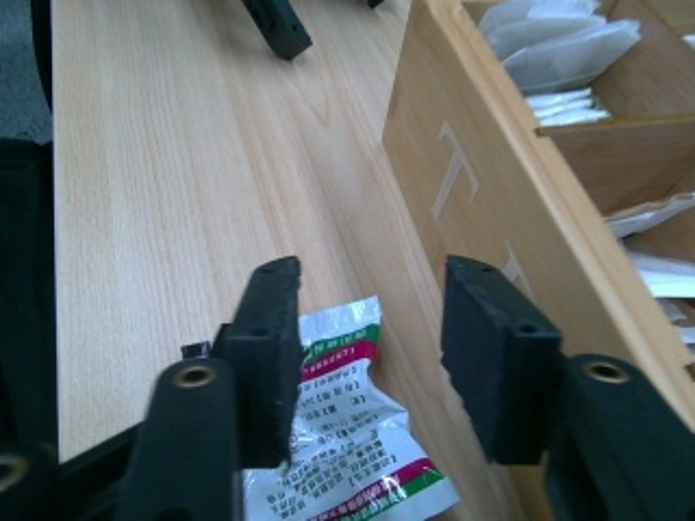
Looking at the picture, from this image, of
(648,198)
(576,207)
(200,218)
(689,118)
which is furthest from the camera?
(200,218)

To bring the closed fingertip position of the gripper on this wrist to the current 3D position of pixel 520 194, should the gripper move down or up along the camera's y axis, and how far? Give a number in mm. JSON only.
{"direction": "up", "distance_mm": 24}

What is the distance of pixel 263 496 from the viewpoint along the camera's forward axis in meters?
0.137

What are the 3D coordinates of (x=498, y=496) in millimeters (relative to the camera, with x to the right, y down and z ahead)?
(47, 74, 149)

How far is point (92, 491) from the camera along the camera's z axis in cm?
5.8

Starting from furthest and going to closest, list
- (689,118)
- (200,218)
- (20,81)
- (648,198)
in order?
(20,81) > (200,218) > (648,198) > (689,118)

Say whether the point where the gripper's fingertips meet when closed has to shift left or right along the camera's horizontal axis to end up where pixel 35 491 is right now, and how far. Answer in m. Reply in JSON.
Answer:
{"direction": "left", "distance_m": 0.039}

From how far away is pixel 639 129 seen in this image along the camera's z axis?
13.8 centimetres

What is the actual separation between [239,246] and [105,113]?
104 millimetres

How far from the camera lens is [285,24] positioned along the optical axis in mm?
234

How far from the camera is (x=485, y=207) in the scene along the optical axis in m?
0.146

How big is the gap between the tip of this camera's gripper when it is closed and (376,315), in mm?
45

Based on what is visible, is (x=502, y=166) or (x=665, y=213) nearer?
(x=502, y=166)

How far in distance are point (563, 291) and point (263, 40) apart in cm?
22.5

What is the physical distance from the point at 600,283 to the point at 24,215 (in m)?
0.257

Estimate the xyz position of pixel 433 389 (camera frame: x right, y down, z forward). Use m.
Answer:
(0.030, 0.045, 0.165)

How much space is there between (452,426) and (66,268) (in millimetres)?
153

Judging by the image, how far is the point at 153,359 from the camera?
0.527ft

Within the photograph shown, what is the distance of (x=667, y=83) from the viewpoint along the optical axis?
16.6 cm

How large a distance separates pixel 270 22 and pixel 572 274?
0.648 ft

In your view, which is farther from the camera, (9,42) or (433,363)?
(9,42)

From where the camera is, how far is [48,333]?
0.198 meters

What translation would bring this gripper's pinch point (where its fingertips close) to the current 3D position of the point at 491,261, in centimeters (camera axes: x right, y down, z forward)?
(3.9, -0.6, 3.4)

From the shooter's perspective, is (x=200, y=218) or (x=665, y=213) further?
(x=200, y=218)

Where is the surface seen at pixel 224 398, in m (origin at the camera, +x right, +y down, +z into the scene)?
(-0.016, 0.018, 0.061)

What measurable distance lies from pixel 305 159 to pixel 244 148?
29 millimetres

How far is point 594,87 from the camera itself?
0.193 m
